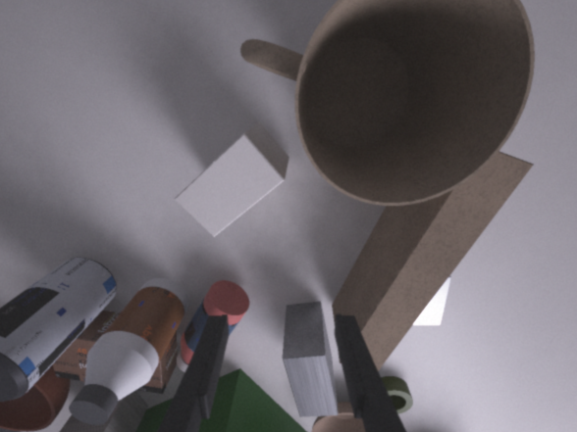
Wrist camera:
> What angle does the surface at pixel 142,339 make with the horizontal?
about 89 deg
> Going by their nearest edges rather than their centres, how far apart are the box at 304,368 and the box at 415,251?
about 1.1 centimeters
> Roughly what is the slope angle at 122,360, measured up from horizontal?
about 57 deg
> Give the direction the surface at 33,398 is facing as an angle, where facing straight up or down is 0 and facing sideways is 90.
about 55 deg
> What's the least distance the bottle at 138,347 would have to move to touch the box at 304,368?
about 11.5 centimeters
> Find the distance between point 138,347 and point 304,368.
about 15.0 centimeters
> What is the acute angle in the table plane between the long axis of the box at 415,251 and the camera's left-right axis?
about 71 deg
